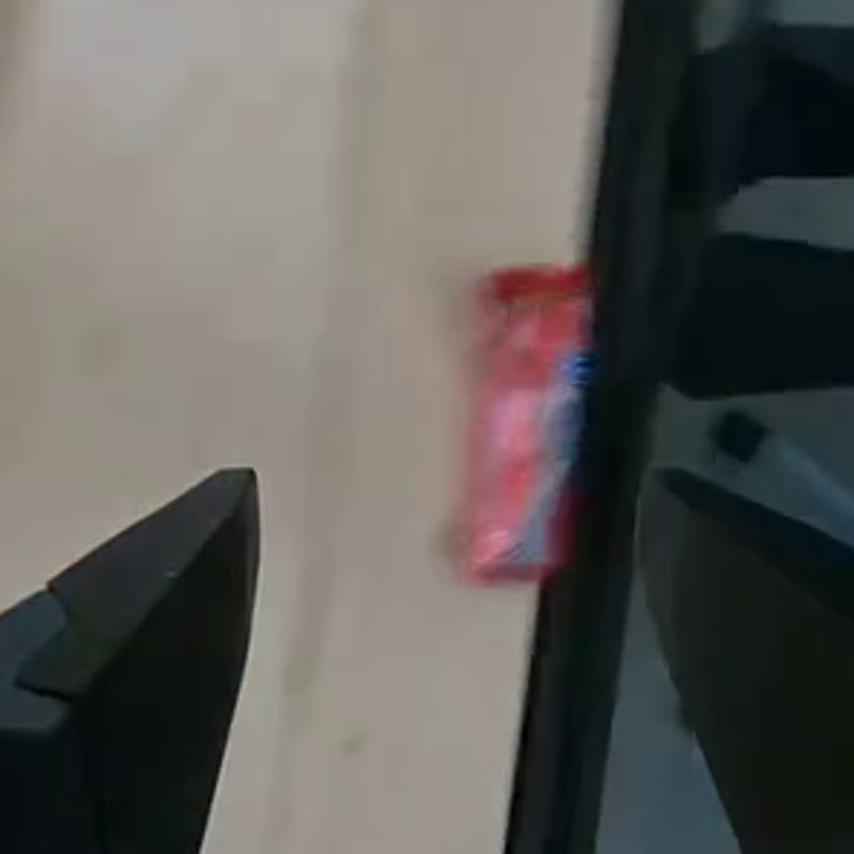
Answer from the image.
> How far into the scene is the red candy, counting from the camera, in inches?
7.4 inches
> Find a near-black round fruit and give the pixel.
No near-black round fruit in view
